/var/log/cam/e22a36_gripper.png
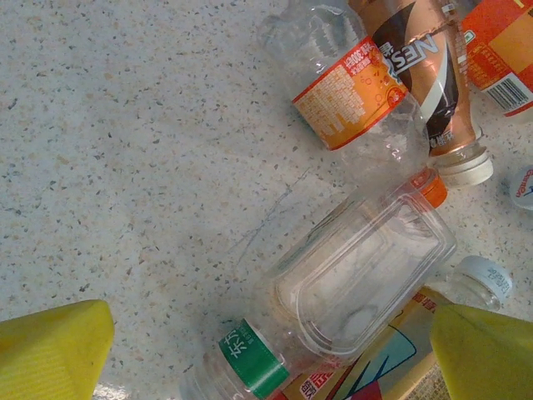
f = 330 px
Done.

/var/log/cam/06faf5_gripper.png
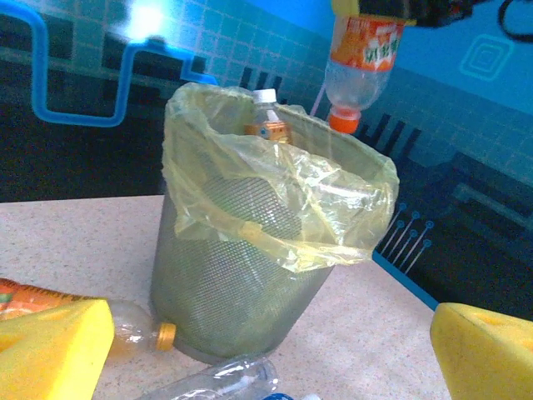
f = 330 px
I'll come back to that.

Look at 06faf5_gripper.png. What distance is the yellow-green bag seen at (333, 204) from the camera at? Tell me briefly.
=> Roughly 26.0 cm from the viewpoint.
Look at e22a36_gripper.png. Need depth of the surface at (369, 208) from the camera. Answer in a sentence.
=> The depth is 17.0 cm.
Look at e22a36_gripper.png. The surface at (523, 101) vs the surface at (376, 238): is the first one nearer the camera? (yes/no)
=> No.
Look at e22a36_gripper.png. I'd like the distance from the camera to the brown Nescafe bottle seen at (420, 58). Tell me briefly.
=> Somewhere near 19.5 cm.
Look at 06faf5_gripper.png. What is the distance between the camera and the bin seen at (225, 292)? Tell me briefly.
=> Around 33.8 cm.
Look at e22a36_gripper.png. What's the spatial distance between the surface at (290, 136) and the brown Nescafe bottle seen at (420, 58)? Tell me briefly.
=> ~9.2 cm
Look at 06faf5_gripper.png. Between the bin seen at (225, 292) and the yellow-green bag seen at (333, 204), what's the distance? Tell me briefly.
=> About 15.4 cm.
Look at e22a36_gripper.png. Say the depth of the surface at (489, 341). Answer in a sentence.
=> The camera is 7.0 cm from the surface at (489, 341).
